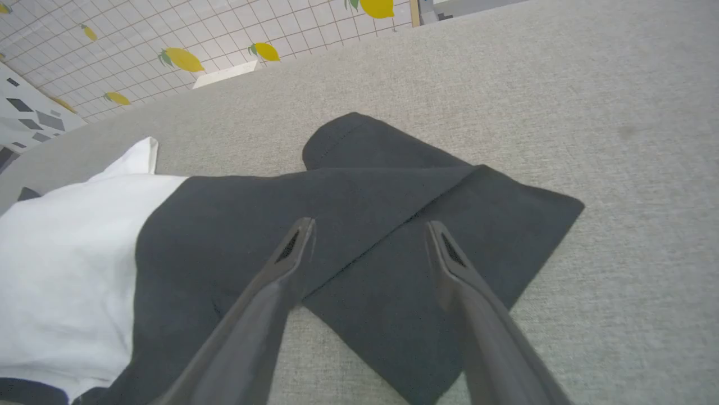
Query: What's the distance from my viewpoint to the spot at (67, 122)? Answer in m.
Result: Its depth is about 1.029 m.
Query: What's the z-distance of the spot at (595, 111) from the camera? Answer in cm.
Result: Depth: 17.1 cm.
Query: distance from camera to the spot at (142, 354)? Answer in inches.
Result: Somewhere near 5.7 in.
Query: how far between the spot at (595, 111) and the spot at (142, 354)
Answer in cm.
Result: I'd say 30.2 cm.
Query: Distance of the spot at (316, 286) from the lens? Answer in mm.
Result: Estimated at 148 mm.
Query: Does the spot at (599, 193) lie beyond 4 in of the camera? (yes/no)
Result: yes
